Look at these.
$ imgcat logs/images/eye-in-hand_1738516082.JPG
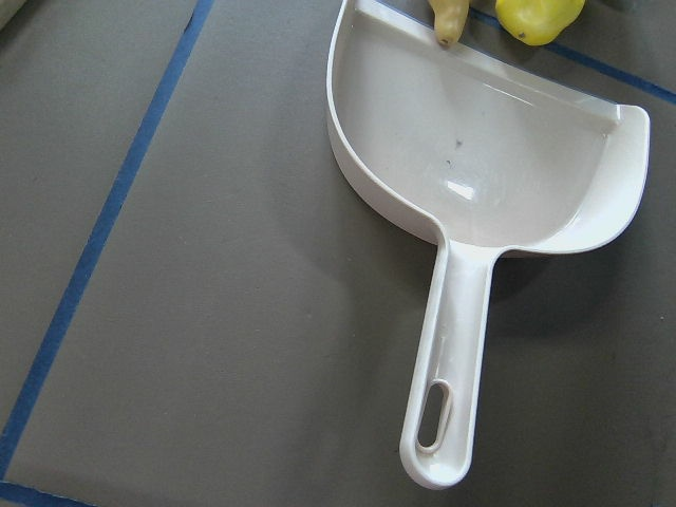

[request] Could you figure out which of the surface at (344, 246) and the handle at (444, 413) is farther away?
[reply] surface at (344, 246)
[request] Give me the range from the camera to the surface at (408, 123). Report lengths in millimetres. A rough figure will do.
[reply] 345
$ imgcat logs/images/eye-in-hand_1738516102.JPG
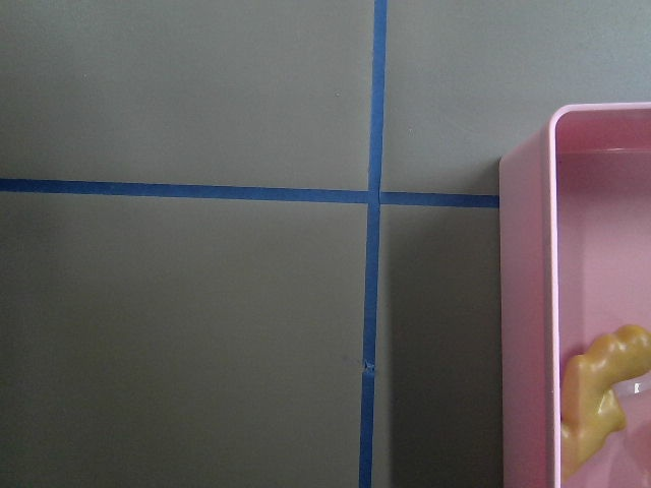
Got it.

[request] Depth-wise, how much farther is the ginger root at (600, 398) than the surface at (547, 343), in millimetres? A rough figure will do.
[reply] 68
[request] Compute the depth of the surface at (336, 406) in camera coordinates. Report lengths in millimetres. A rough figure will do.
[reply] 377
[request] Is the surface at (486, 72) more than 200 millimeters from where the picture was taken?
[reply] yes
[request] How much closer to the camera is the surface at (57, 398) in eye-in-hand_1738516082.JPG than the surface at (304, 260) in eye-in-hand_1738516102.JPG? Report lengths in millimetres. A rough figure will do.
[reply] 101
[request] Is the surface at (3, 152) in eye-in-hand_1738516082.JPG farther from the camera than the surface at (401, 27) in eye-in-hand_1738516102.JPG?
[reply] no
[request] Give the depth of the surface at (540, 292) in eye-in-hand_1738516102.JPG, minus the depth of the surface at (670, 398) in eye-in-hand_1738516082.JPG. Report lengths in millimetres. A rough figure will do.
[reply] -48
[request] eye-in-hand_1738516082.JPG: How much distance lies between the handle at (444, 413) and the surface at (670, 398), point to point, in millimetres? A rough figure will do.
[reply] 208
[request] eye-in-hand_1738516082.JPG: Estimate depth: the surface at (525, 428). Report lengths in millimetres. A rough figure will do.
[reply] 318
